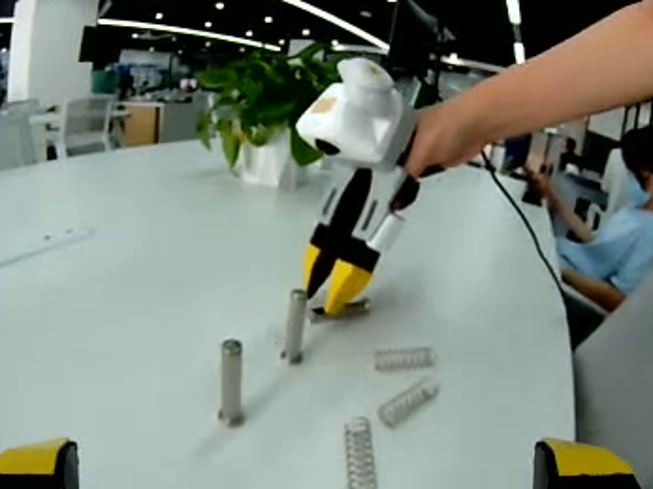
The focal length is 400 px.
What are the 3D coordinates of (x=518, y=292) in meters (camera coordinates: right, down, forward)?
(0.254, 0.059, 0.481)

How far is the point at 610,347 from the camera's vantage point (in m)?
0.30

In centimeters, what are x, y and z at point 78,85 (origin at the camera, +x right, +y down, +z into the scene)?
(-339.8, -231.3, 447.5)

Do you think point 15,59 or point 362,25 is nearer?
point 15,59

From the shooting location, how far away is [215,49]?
5944 millimetres

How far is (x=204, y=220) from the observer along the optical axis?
556mm

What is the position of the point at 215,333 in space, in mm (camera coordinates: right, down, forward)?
(-89, 72, 308)

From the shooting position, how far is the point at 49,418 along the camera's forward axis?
18.5 cm

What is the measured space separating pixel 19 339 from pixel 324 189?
2.217 ft

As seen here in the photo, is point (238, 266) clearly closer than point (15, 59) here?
Yes

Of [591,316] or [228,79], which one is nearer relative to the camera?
[228,79]

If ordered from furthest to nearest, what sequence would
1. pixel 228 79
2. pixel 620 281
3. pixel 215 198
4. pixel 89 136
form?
pixel 89 136
pixel 620 281
pixel 228 79
pixel 215 198

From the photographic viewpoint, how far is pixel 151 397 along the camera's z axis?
228mm

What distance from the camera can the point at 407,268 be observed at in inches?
19.70

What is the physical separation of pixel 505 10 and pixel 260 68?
17.008 feet

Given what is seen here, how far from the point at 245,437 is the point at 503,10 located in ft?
18.85

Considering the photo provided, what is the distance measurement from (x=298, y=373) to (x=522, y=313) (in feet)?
0.96

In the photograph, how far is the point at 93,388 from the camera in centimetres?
22.1

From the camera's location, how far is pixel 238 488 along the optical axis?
0.584 ft

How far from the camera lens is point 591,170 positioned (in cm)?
296.2

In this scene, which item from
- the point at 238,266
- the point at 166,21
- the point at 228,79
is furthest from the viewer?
the point at 166,21

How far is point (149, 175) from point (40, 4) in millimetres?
5445

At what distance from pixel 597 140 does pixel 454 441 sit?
3920 millimetres
